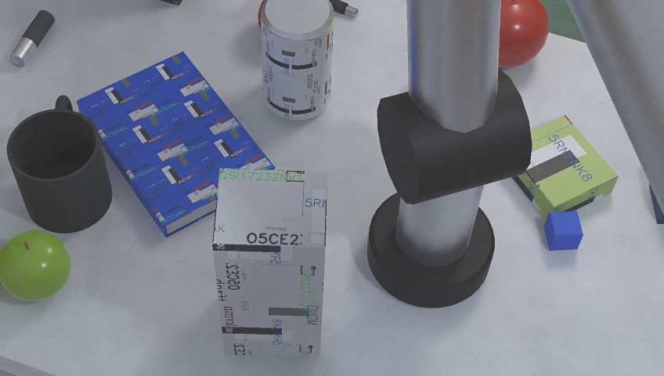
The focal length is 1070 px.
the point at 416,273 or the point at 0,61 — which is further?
the point at 0,61

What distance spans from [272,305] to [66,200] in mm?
221

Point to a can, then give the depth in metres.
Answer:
(297, 56), 0.956 metres

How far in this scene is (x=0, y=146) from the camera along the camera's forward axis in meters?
1.01

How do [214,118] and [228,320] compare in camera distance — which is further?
[214,118]

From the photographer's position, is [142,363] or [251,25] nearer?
[142,363]

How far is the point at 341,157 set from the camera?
3.324ft

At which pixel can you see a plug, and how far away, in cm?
(344,8), 111.0 cm

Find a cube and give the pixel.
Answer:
[563, 230]

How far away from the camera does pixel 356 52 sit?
1.09m

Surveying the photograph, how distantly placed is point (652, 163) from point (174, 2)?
73.0cm

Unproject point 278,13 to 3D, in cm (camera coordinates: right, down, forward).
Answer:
(-4.8, -15.5, 95.0)

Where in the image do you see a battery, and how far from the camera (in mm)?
(31, 38), 1064 mm

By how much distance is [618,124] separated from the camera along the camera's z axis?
1.05 metres

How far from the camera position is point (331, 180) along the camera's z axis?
3.273 ft

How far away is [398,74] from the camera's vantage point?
3.526 feet

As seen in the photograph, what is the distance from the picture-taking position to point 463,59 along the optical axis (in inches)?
28.69

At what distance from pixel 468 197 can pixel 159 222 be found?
288 millimetres

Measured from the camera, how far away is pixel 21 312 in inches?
35.78

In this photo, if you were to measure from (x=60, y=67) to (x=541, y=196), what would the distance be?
0.49 metres

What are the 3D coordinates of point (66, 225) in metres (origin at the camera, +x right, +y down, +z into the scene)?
(-0.235, 0.033, 0.945)
